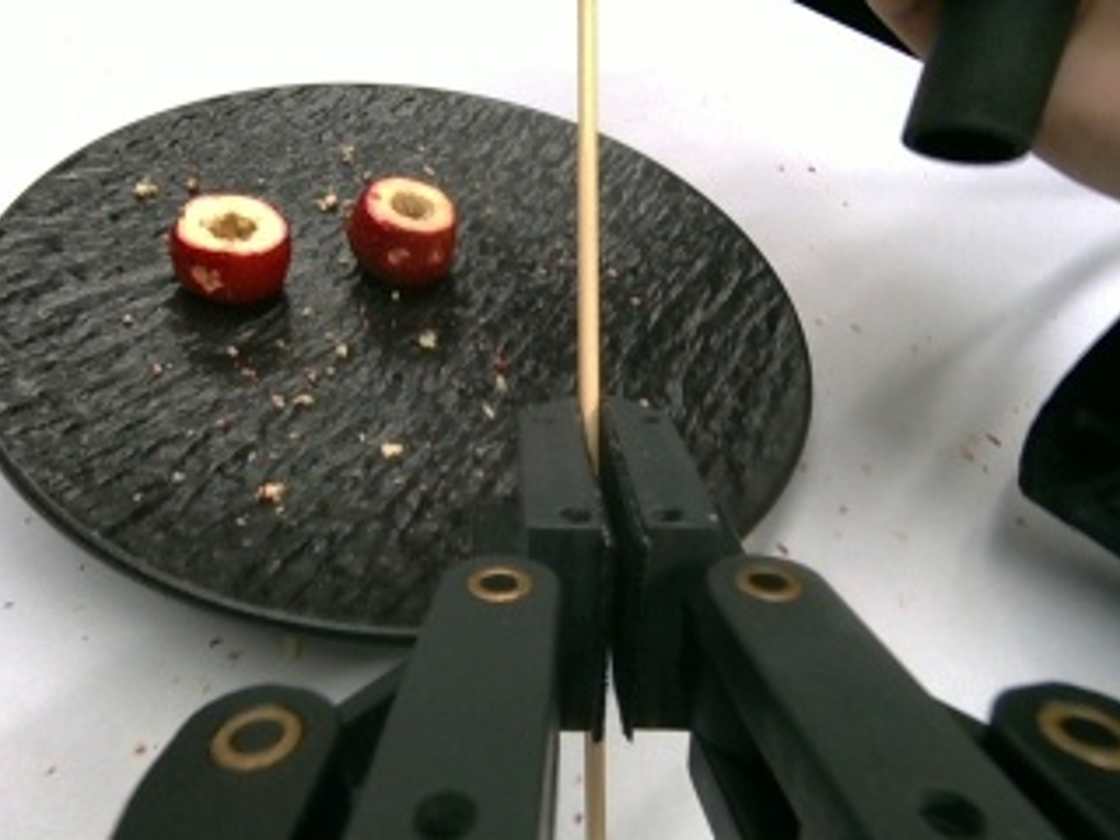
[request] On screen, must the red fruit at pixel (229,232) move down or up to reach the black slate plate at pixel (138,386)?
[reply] down
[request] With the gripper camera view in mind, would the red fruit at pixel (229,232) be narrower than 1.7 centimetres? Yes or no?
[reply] no
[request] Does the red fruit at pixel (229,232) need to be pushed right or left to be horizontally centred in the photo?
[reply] right
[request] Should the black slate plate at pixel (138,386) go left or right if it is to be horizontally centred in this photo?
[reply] right
